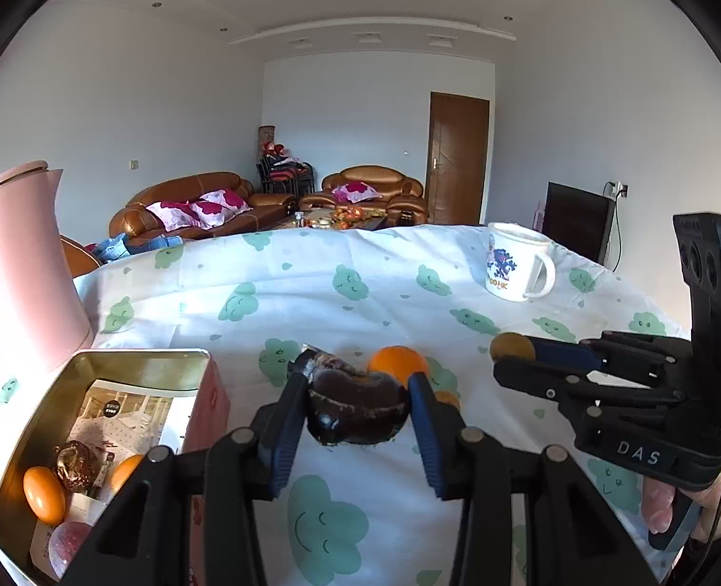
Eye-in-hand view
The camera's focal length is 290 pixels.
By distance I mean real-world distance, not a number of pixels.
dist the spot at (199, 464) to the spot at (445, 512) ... 0.14 metres
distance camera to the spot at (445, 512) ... 0.13 metres
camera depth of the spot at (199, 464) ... 0.06 metres
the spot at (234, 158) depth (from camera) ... 3.45 metres
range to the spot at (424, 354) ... 0.26 metres
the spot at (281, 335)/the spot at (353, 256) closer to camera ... the spot at (281, 335)
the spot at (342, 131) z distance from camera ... 3.83 metres
